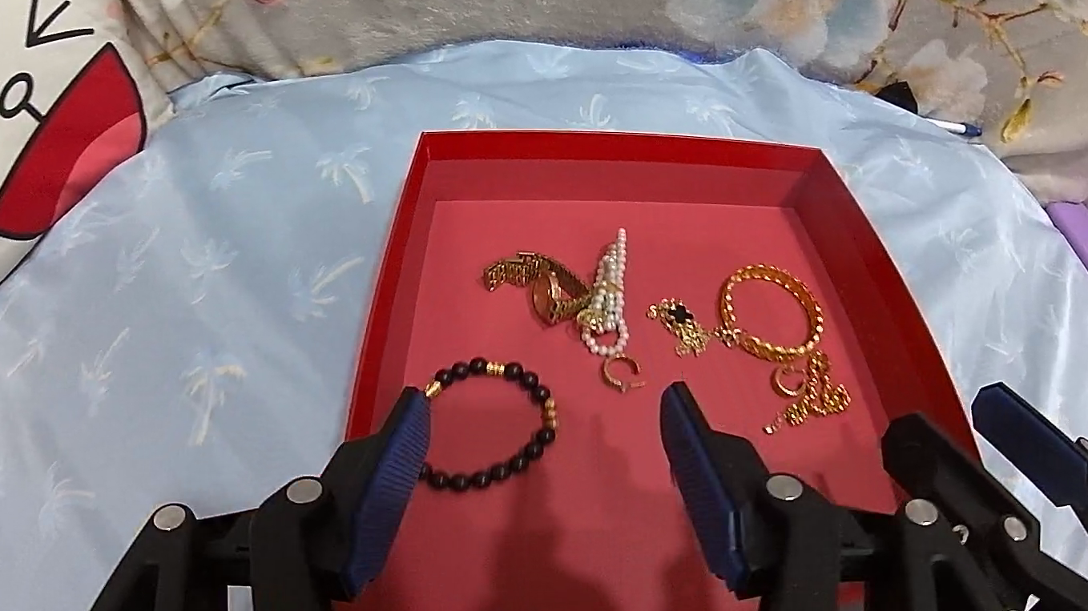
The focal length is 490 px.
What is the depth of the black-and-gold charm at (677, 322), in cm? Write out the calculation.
True size ≈ 3.2 cm
Edges: (660, 302), (701, 352)
Size in the image = sqrt((701 - 660)^2 + (352 - 302)^2) = 65 px
Distance = focal length * true size / size in the image = 490 * 3.2 / 65 = 24.1 cm
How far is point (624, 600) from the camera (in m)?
0.150
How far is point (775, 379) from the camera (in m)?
0.211
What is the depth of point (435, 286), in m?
0.246
